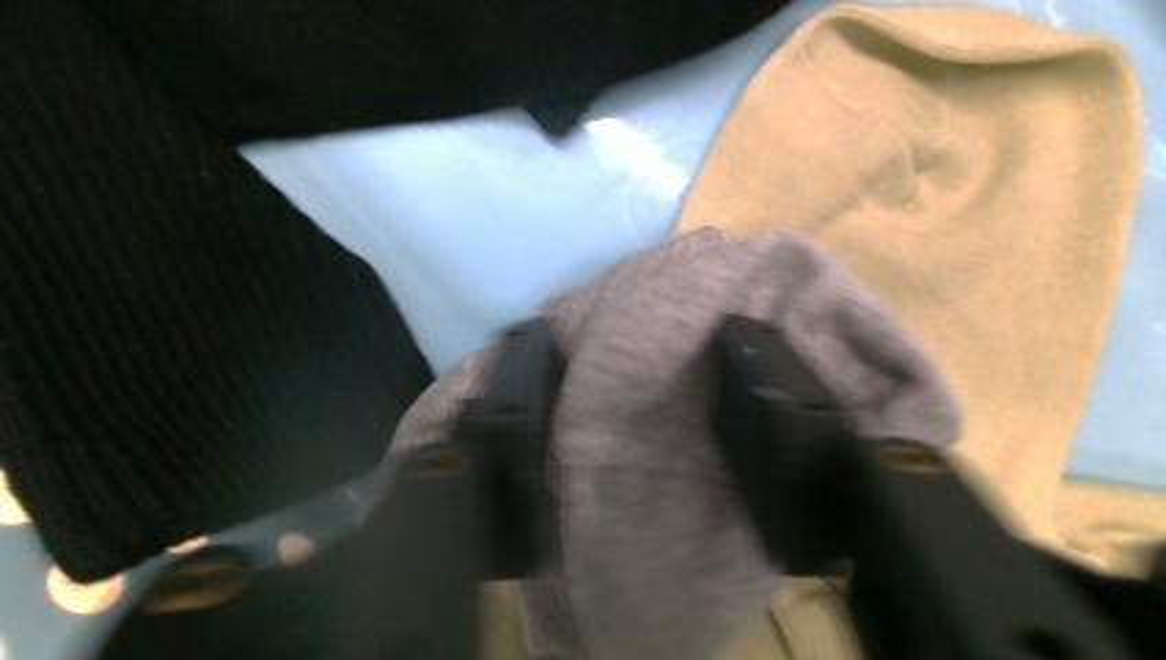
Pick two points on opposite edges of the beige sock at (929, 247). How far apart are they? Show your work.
True span ≈ 7.8 cm
Endpoints: (696, 183), (1109, 298)
Span in the image = √((1109 − 696)² + (298 − 183)²) = 429 px
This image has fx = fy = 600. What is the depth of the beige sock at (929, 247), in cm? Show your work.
Depth = focal length × true span / span in the image = 600 × 7.8 / 429 = 10.9 cm
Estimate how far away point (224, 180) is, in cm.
11.1
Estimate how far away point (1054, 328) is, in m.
0.111
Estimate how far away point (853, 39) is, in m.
0.112
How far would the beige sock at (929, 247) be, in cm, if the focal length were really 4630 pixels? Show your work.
Depth = focal length × true span / span in the image = 4630 × 7.8 / 429 = 84.2 cm
